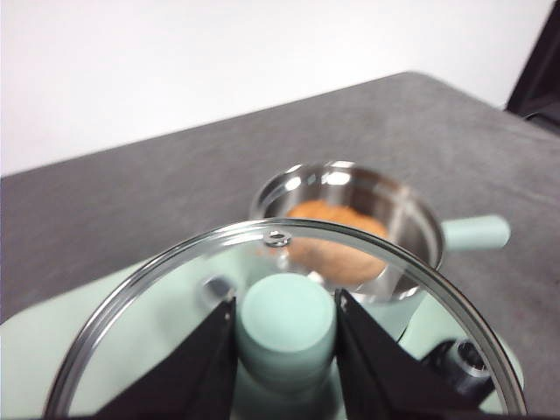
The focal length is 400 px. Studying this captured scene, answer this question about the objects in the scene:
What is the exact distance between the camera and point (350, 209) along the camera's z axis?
1.188 feet

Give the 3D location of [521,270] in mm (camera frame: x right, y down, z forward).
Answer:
(295, 76, 502)

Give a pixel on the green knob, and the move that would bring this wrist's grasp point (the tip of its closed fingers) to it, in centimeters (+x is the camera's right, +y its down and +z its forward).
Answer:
[288, 323], offset (-0.1, 0.1, -1.7)

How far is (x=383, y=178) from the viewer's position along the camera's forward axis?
1.206 ft

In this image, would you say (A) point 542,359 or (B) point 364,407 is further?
(A) point 542,359

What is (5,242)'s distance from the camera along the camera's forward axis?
1.492 feet

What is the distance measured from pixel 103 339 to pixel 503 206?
1.969 ft

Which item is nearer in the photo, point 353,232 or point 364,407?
point 364,407

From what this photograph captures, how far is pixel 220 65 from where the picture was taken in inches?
25.65

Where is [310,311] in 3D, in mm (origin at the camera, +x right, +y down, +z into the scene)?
(6, 28, 109)

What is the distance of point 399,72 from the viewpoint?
965mm

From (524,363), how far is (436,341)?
130 mm

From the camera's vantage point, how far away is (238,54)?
661 millimetres

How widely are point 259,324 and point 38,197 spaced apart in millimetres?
518

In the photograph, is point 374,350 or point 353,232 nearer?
point 374,350

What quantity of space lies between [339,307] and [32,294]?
40.8cm

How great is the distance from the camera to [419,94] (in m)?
0.882

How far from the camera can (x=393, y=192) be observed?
1.193 feet
